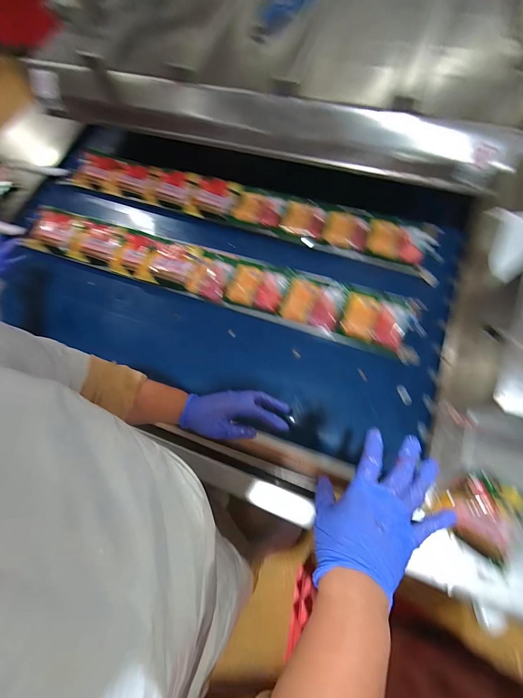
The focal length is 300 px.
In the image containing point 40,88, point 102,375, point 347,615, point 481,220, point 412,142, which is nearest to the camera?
point 347,615

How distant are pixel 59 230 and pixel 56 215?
54 mm

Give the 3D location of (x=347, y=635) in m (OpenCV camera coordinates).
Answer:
(0.065, 0.218, 0.225)

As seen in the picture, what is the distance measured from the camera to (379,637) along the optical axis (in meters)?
0.23

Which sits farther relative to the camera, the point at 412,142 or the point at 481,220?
the point at 481,220

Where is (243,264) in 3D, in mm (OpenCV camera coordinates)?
(-47, -214, 752)

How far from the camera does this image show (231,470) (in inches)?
23.15

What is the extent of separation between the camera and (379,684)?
216 mm

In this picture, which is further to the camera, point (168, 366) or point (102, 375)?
point (168, 366)

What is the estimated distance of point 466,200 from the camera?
0.69 metres

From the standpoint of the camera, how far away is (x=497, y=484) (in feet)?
1.66

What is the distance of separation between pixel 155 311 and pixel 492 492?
0.80 m

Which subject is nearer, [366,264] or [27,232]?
[366,264]

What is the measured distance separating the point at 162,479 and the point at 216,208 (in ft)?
2.38

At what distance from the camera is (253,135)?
0.70 meters

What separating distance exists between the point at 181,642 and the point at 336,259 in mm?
745

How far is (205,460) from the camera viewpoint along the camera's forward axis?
1.970ft

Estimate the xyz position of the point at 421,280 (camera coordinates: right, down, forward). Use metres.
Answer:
(0.387, -0.165, 0.714)

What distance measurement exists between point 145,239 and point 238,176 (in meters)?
0.32

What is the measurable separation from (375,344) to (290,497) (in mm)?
368

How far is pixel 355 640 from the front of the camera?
223mm

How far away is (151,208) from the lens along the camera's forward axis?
0.85m

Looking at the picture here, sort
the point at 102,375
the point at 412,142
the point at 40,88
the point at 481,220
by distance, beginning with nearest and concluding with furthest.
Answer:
the point at 102,375 → the point at 412,142 → the point at 481,220 → the point at 40,88
